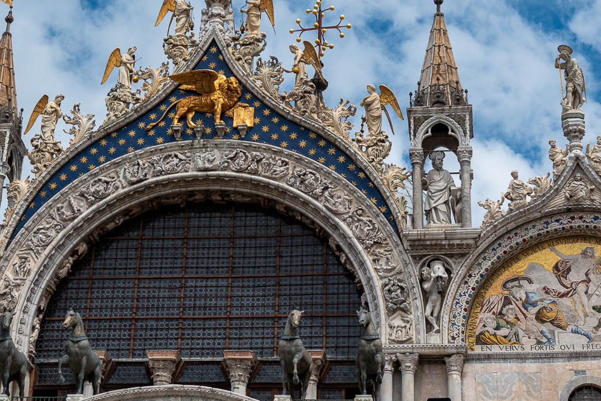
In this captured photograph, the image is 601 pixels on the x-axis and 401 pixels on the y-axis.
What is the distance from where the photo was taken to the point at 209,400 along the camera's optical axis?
20.8m

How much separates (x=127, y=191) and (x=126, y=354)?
10.9 feet

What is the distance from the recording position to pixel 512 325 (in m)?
23.3

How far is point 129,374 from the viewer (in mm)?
24175

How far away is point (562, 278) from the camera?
2363cm

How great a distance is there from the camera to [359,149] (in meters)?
24.9

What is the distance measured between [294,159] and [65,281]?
209 inches

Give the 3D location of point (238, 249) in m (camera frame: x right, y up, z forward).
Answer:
(-1.27, -0.99, 25.12)

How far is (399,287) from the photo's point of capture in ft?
77.6

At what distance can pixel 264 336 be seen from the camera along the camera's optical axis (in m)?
24.2

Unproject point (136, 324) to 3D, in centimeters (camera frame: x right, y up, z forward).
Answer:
(-328, -249, 2458)

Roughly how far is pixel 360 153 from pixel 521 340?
4888 millimetres

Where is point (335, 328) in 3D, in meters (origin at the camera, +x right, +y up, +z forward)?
(0.68, -2.49, 24.15)

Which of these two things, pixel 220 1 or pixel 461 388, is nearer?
pixel 461 388

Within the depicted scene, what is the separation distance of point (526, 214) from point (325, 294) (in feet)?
13.8

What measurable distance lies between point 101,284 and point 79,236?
3.56 feet

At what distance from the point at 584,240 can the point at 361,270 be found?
4312mm

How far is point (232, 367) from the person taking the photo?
23311 mm

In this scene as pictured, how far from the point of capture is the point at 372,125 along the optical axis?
25.3 metres
